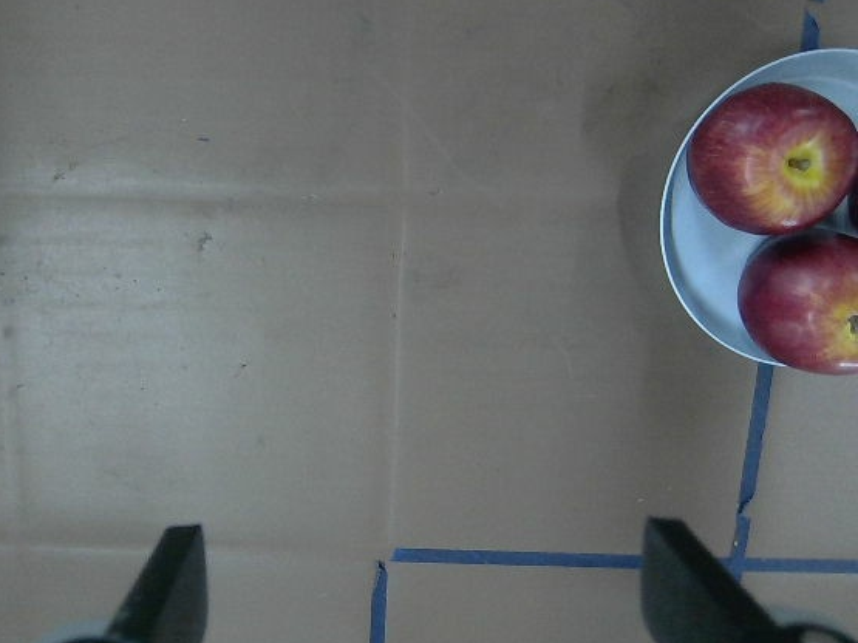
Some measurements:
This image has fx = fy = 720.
jaw tips to the plate at (705, 255) forward along the approach axis	27.7 centimeters.
horizontal and vertical end effector correction for the plate at (705, 255)	Right by 18.8 centimeters, up by 4.5 centimeters.
the apple at (773, 152) left/right of gripper	Right.
hand-cam up/down offset from the gripper's centerline to the apple at (773, 152)	Up by 10.1 centimeters.
the apple at (773, 152) distance along gripper axis	21.0 centimeters.
